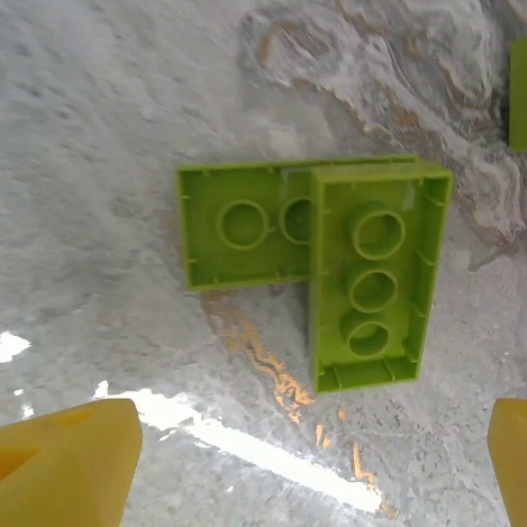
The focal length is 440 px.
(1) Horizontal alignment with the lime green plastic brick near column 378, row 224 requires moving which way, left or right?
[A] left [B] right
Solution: B
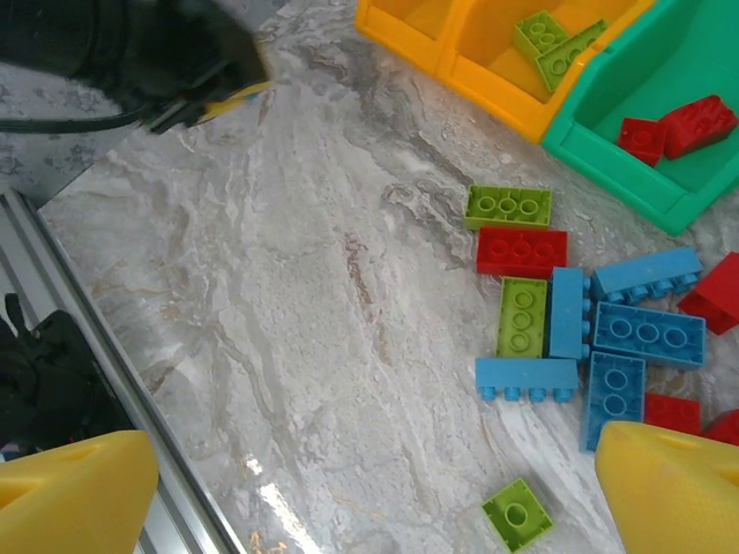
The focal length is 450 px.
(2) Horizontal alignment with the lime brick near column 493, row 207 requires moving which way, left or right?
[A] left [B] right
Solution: B
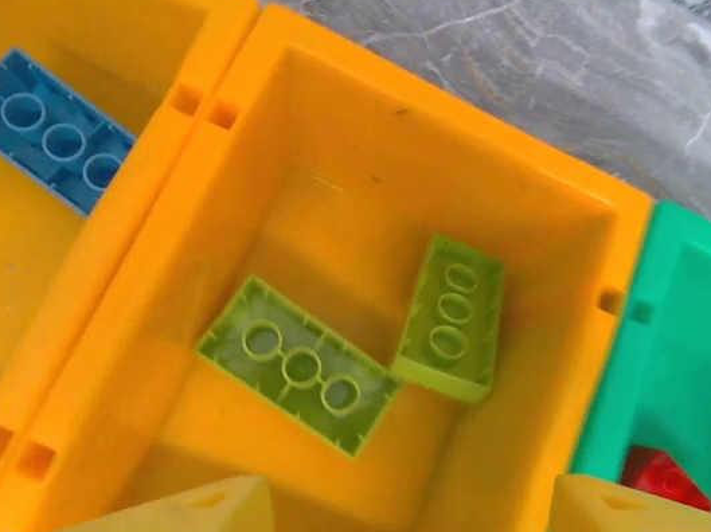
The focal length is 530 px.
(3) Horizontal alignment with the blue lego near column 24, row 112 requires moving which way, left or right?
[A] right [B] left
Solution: B
